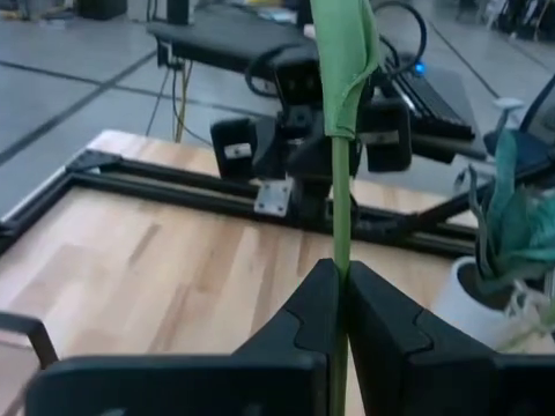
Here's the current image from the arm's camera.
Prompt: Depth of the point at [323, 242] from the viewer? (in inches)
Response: Approx. 22.6 inches.

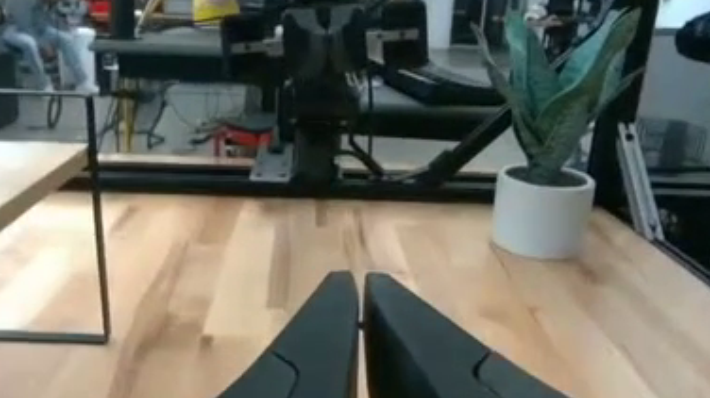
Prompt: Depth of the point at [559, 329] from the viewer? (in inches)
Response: Approx. 20.3 inches.

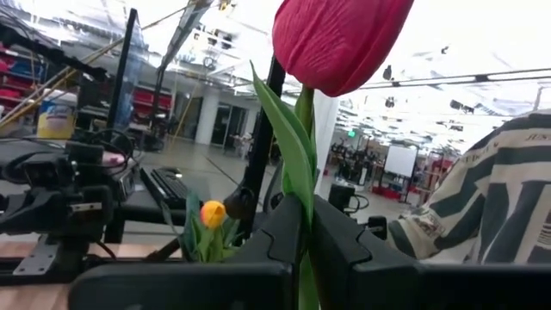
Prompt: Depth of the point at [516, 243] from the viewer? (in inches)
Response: Approx. 21.1 inches.

